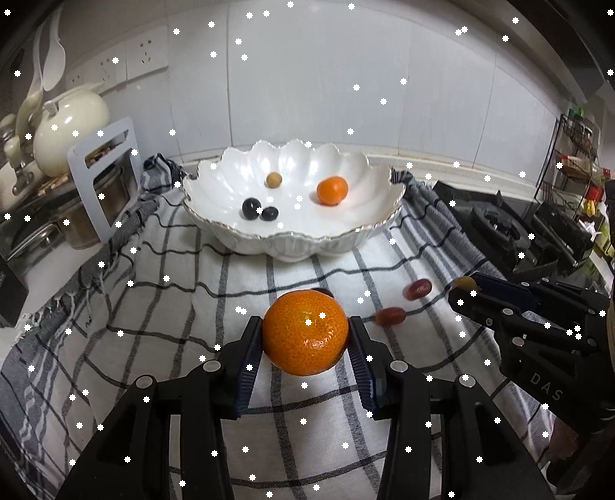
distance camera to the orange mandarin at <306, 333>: 4 inches
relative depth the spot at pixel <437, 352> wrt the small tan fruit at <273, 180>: -7 inches
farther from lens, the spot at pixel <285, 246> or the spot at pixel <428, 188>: the spot at pixel <428, 188>
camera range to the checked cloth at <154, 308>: 8 inches
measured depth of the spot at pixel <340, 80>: 13 inches
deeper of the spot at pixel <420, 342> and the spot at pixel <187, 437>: the spot at pixel <420, 342>
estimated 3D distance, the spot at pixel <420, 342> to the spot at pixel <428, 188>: 10 inches
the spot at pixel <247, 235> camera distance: 8 inches
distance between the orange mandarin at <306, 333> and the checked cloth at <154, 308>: 8 inches
